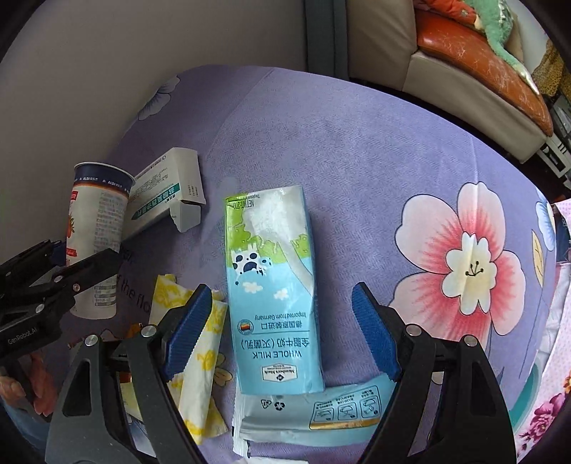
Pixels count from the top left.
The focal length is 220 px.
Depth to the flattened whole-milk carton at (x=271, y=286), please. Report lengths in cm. 11.5
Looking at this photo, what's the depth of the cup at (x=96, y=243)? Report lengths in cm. 10.9
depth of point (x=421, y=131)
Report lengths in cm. 16.2
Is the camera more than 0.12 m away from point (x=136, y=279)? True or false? true
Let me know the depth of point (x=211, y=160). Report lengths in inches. 7.5
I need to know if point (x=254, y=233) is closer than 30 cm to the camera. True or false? true
